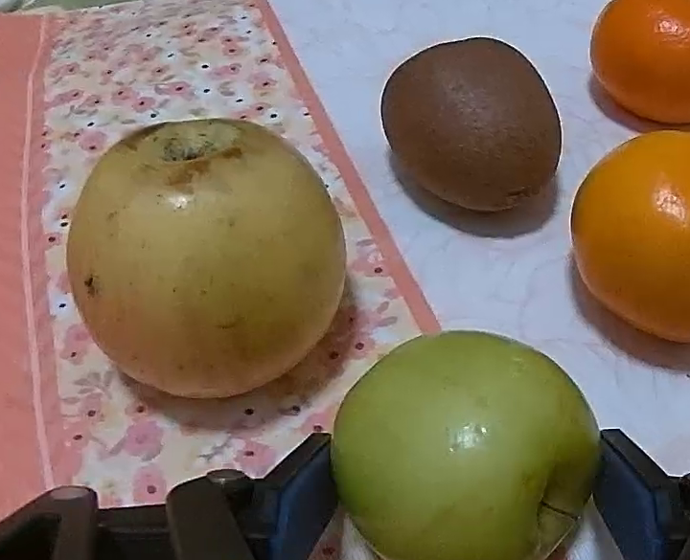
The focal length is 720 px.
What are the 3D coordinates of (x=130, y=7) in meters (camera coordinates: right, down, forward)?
(-0.120, -0.145, 0.357)

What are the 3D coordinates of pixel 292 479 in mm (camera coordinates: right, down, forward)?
(-10, 35, 122)

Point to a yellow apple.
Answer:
(203, 257)

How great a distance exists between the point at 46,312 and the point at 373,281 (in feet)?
0.341

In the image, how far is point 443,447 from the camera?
122 millimetres

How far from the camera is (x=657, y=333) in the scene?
0.174 m

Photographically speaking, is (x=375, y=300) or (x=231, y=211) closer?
(x=231, y=211)

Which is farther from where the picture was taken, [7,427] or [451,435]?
[7,427]

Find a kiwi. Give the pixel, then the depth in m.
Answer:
(470, 122), 0.202 m

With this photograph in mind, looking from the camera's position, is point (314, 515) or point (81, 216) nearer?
point (314, 515)

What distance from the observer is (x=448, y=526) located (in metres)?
0.120

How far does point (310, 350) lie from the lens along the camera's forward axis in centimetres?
18.0

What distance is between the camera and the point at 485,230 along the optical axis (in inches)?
8.62

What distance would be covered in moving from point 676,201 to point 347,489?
4.07 inches

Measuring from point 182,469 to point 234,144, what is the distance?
3.24 inches

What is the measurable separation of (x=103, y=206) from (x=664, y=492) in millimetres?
131

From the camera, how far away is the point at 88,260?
16.0cm

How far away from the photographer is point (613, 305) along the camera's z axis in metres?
0.176

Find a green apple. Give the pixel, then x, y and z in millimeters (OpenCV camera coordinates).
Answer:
[467,452], at (21, 30, 121)

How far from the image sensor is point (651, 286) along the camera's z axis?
164 mm
